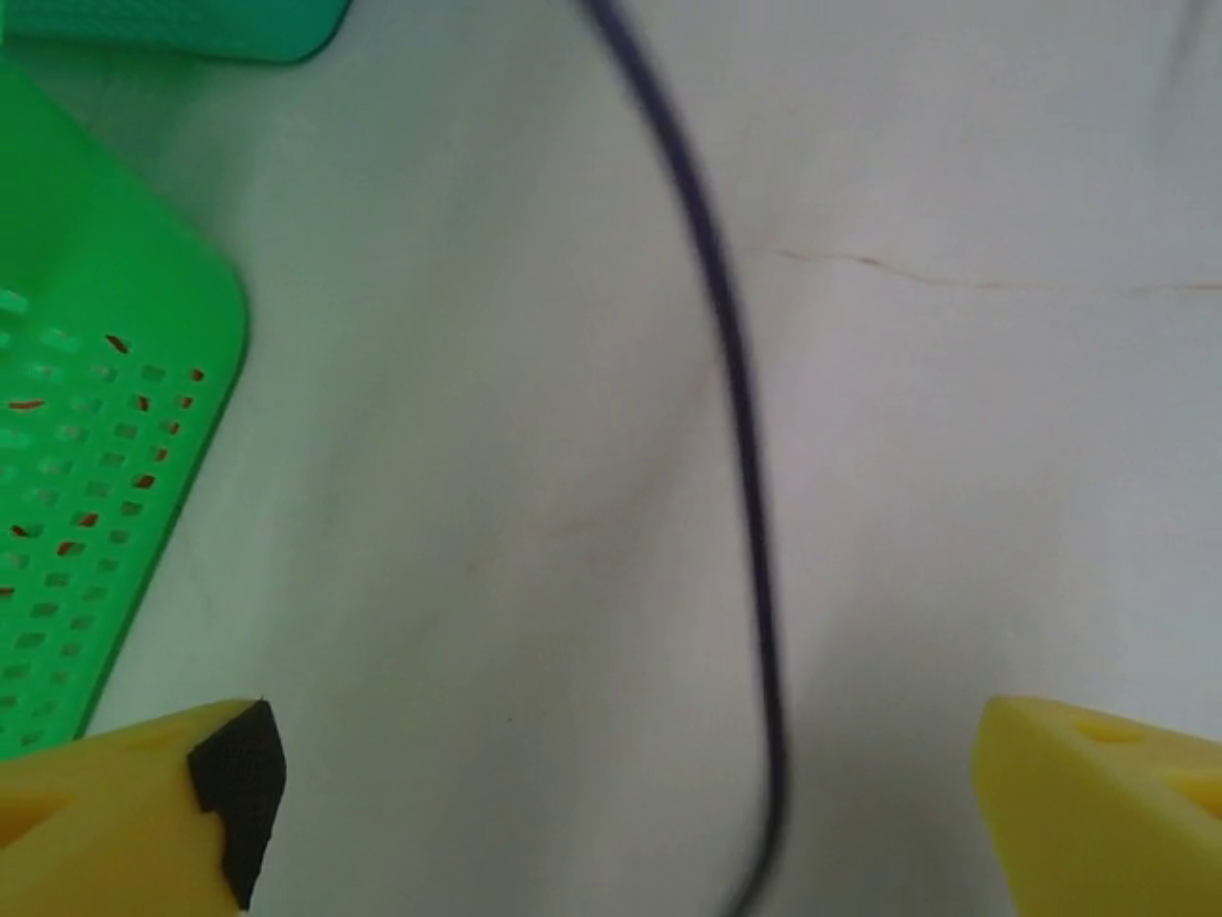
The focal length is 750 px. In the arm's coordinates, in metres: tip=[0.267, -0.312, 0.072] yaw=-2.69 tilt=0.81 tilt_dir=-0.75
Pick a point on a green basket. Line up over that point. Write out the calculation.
Green basket: at (121, 310)
Spot straight below the gripper: (726, 719)
Offset right in the picture ~ -0.116 m
Offset up in the picture ~ 0.084 m
Picture right, in the arm's axes = (cos(yaw), sin(yaw)) = (cos(-2.69), sin(-2.69)) = (-0.900, -0.436)
Picture up, in the arm's axes = (-sin(yaw), cos(yaw)) = (0.436, -0.900)
Move = offset right * picture right + offset up * picture up = -0.116 * (-0.900, -0.436) + 0.084 * (0.436, -0.900) = (0.141, -0.025) m
Goal = tip + move = (0.267, -0.312) + (0.141, -0.025) = (0.408, -0.337) m
Distance to move = sqrt(0.141**2 + (-0.025)**2) = 0.143 m
Lined up before moving (within 0.02 m)? 0.143 >= 0.02, so no
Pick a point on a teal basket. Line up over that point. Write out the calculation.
Teal basket: at (256, 29)
Spot straight below the gripper: (726, 719)
Offset right in the picture ~ -0.116 m
Offset up in the picture ~ 0.182 m
Picture right, in the arm's axes = (cos(yaw), sin(yaw)) = (cos(-2.69), sin(-2.69)) = (-0.900, -0.436)
Picture up, in the arm's axes = (-sin(yaw), cos(yaw)) = (0.436, -0.900)
Move = offset right * picture right + offset up * picture up = -0.116 * (-0.900, -0.436) + 0.182 * (0.436, -0.900) = (0.184, -0.113) m
Goal = tip + move = (0.267, -0.312) + (0.184, -0.113) = (0.451, -0.425) m
Distance to move = sqrt(0.184**2 + (-0.113)**2) = 0.216 m
Lined up before moving (within 0.02 m)? 0.216 >= 0.02, so no
